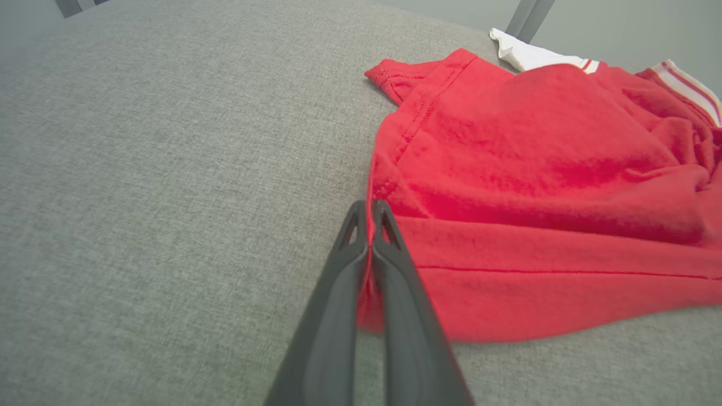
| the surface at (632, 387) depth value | 10.8 cm |
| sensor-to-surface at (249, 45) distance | 20.8 cm |
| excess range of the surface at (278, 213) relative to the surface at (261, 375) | 3.2 cm |
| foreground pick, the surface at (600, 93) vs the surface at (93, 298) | the surface at (93, 298) |
